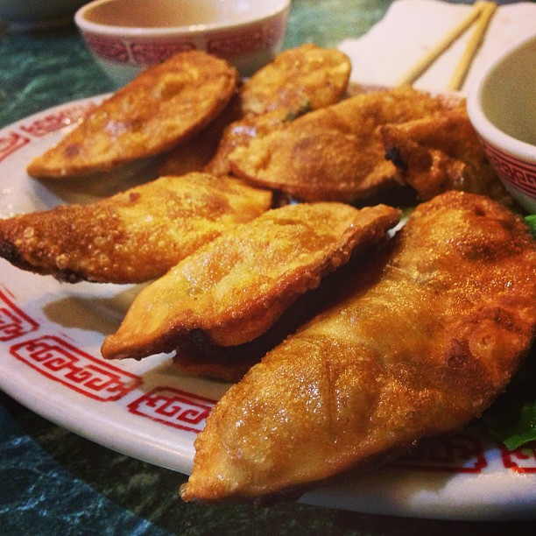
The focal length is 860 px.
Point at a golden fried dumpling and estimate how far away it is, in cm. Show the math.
Location: (246, 277)
Edge pixels: (102, 350), (393, 208)
Span in pixels = √((393 - 102)² + (350 - 208)²) = 324 px
True span ≈ 9.0 cm
Depth = focal length × true span / span in pixels = 860 × 9.0 / 324 = 23.9 cm
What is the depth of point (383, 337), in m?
0.21
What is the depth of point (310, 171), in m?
0.30
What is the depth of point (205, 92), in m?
0.34
